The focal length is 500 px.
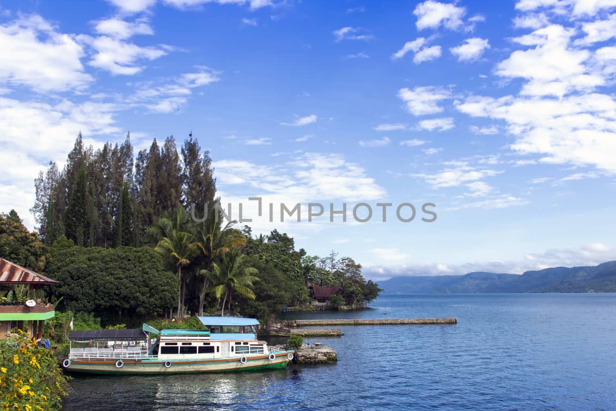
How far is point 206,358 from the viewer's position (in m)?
37.2

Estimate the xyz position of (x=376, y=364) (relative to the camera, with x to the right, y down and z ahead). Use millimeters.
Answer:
(5800, 13506, 42704)

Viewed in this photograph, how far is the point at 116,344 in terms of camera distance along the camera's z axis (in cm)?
3667

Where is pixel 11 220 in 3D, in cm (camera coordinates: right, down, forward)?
(-2773, 140, 4740)

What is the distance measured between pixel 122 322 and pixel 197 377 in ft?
61.4

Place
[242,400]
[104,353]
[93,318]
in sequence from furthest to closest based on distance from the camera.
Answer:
[93,318]
[104,353]
[242,400]

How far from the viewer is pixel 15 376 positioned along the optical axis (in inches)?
345

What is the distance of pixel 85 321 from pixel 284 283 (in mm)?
29733

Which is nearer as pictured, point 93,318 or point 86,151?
point 93,318

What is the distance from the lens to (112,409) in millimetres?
26372

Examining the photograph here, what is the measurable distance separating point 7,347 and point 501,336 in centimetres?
6422

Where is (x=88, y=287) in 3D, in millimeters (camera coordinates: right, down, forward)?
(-20419, 7702, 47092)

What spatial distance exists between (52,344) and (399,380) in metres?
25.8

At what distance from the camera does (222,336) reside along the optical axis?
126 ft

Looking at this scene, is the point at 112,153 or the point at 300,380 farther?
the point at 112,153

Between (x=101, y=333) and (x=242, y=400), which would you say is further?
(x=101, y=333)

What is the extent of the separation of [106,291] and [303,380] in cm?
2263

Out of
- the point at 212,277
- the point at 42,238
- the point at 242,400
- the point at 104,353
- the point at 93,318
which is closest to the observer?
the point at 242,400

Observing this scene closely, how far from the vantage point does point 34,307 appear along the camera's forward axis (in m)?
34.3

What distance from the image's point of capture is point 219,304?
2531 inches

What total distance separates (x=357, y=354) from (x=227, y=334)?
15.3 metres

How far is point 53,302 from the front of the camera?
45664 millimetres

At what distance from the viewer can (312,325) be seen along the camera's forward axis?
7408 cm
